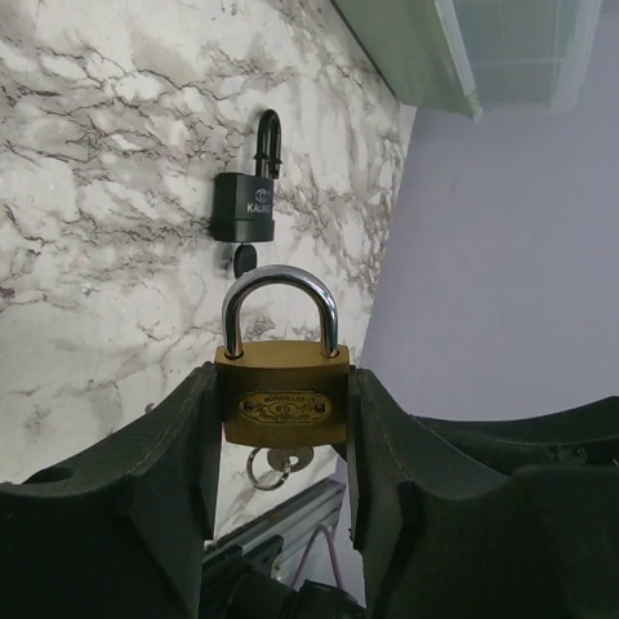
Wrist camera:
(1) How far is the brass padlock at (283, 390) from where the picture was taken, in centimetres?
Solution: 13.7
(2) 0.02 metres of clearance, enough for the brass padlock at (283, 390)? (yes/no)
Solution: no
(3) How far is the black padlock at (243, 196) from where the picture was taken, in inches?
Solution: 13.9
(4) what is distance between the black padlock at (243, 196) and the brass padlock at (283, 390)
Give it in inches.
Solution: 9.6
